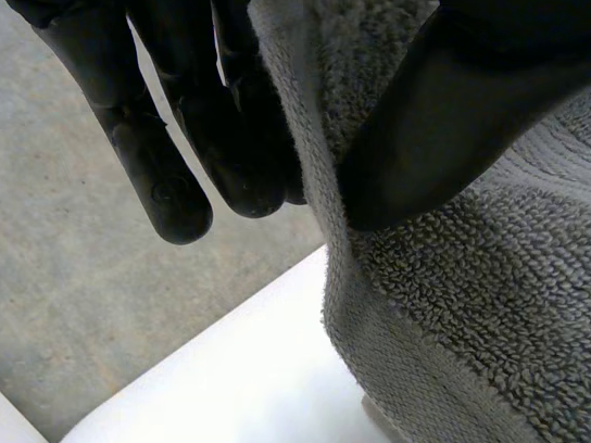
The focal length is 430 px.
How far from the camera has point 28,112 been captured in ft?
1.496

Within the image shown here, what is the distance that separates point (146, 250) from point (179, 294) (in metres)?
0.066

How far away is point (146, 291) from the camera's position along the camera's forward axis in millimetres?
498

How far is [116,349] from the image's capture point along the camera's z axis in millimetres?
493

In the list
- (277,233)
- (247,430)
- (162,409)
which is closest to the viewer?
(247,430)

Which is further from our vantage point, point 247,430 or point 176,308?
point 176,308

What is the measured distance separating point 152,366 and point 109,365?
0.048 m

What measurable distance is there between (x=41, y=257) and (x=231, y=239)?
0.682 ft

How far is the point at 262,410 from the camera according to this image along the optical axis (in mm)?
287

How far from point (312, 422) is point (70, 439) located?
34.3 centimetres

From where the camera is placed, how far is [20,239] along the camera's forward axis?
461 millimetres

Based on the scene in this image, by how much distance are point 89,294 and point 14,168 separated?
0.509 ft

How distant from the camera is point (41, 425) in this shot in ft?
1.553

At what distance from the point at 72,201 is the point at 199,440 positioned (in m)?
0.305

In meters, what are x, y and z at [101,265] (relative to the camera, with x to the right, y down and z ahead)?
(-0.219, 0.050, 0.484)

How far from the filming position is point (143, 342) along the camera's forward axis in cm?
50.1

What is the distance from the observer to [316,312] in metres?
0.379

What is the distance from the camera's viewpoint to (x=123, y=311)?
1.618ft

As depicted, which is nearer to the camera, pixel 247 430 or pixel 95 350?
pixel 247 430

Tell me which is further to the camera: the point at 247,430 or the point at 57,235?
the point at 57,235

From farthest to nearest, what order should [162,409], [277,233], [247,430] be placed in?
[277,233] > [162,409] > [247,430]

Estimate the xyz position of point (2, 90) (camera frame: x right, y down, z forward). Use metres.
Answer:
(-0.303, -0.135, 0.449)

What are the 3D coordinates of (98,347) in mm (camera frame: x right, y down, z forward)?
(-227, 146, 488)
